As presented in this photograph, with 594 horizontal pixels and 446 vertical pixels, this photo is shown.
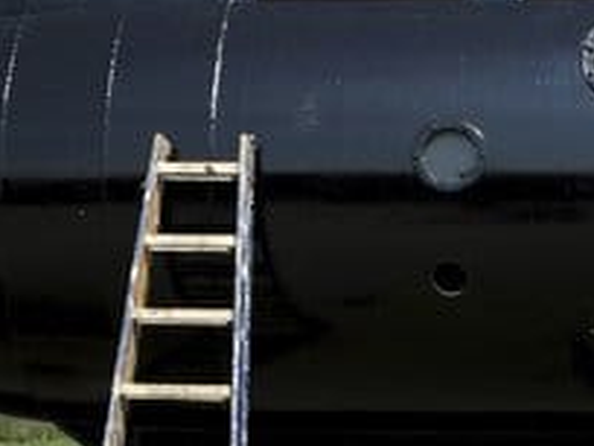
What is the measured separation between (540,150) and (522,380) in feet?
3.33

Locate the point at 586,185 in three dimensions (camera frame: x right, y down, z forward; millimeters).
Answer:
(1180, -157, 7312)

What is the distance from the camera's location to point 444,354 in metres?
7.64

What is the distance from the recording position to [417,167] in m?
7.43

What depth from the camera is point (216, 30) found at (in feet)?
25.6

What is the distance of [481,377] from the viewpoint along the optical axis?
769cm

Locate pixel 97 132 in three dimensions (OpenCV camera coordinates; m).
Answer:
(-0.82, -0.37, 7.68)

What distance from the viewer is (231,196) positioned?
754 centimetres

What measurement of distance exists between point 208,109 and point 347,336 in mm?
1114

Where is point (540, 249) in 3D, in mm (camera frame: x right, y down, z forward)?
(998, 106, 7384)

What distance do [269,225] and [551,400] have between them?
1430 millimetres

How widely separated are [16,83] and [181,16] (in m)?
0.76

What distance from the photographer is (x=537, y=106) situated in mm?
7393

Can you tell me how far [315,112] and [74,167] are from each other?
3.40 feet

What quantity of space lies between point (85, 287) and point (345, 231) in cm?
115

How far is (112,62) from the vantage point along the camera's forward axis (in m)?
7.79

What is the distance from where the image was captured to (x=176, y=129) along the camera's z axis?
763 cm

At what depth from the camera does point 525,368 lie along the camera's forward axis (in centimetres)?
762
